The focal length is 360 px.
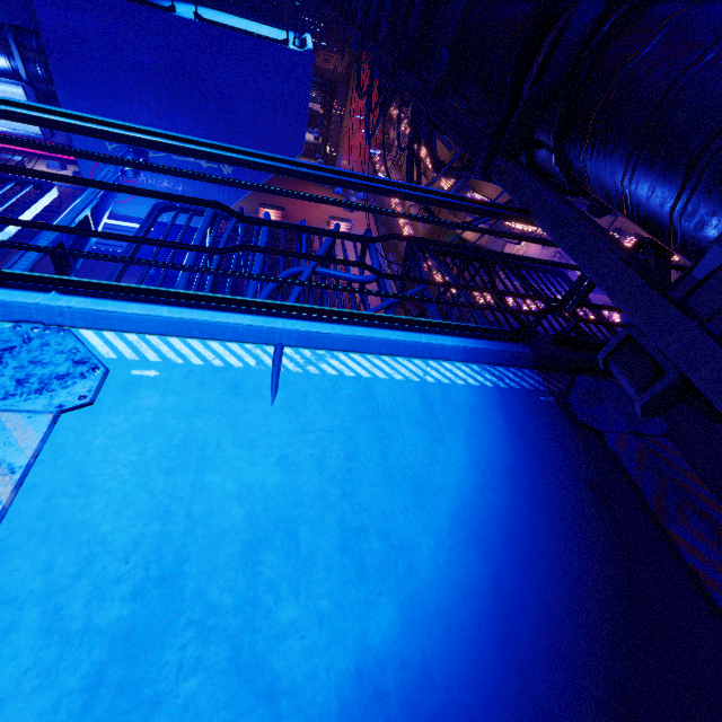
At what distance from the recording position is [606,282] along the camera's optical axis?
210cm

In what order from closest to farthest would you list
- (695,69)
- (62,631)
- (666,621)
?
(62,631), (695,69), (666,621)

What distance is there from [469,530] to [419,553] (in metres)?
0.41

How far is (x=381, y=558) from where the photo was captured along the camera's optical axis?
6.96 feet

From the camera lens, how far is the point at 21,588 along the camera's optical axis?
1.67m

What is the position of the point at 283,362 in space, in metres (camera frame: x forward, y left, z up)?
(3.02, 0.65, -0.01)

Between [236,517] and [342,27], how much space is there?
66.4 feet

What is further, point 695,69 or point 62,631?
point 695,69

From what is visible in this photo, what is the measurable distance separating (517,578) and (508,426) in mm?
1210

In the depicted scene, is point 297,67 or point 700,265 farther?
point 297,67

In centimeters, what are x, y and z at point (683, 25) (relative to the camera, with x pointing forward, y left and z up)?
(217, -194, 202)

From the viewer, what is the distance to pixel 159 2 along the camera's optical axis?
1087cm

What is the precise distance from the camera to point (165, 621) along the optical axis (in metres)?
1.70

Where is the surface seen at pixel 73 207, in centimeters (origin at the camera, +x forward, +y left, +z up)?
(372, 296, 159)

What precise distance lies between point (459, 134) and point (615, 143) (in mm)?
1994

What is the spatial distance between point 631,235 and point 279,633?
2533 cm

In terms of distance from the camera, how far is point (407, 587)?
205 centimetres

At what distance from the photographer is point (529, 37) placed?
308 cm

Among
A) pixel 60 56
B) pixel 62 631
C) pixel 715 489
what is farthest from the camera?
pixel 60 56

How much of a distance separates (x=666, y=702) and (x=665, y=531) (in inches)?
44.7

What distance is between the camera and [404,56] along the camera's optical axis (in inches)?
261

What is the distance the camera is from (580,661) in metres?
1.99

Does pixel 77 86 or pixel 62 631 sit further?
pixel 77 86
